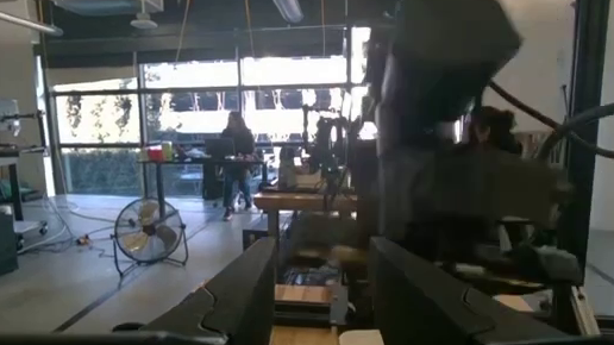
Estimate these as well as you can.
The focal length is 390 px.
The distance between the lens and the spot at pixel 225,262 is 3.44 m.
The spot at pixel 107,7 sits 4.59 m from the camera.
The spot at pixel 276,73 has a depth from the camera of 4.71 m.
